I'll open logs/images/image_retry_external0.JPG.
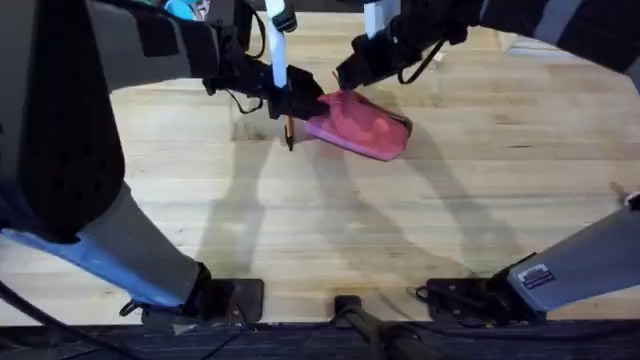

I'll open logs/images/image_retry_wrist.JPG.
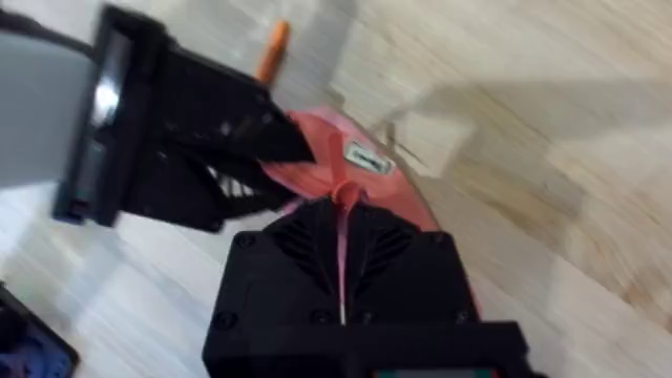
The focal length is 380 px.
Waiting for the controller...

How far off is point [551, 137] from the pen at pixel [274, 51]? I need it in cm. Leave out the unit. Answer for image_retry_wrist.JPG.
21.5
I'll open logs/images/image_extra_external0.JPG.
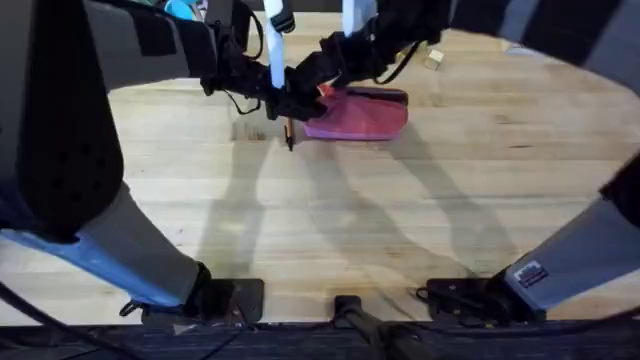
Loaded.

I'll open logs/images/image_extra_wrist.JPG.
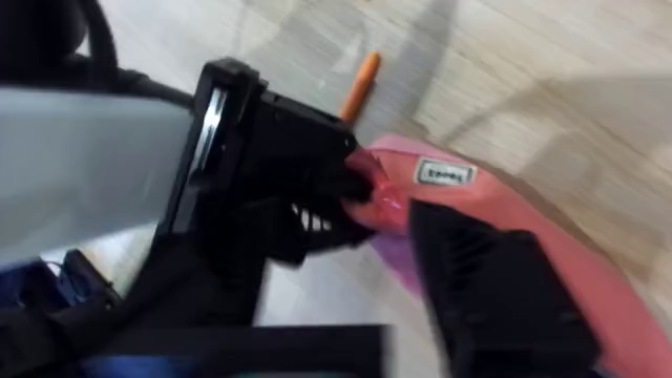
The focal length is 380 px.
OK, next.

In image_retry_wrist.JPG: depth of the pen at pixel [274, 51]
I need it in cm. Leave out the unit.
30.2
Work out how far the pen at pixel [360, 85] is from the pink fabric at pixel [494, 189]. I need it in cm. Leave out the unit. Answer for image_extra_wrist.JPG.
12.5
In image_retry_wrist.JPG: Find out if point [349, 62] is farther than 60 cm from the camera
No.
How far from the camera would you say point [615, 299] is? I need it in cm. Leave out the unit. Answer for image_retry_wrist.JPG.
27.5
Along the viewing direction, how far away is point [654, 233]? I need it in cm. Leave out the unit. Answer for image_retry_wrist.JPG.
26.3
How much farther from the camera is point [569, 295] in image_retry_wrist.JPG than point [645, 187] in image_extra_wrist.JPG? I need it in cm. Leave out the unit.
4.9
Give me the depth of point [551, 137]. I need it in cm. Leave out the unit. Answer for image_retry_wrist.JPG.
27.0
